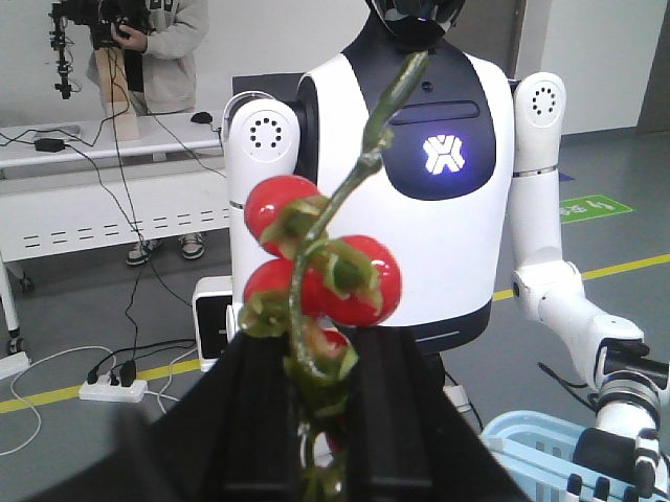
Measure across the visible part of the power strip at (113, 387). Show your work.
Real span ≈ 22.6 cm
Opposite edges: (82, 386), (146, 390)
Apparent span = √((146 - 82)² + (390 - 386)²) = 64 px
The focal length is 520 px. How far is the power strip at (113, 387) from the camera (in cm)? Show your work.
Depth = focal length · real span / apparent span = 520 · 22.6 / 64 = 183.6 cm
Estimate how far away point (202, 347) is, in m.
1.962
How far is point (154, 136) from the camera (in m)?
2.048
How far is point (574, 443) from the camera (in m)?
0.584
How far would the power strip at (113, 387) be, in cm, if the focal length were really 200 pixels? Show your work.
Depth = focal length · real span / apparent span = 200 · 22.6 / 64 = 70.6 cm
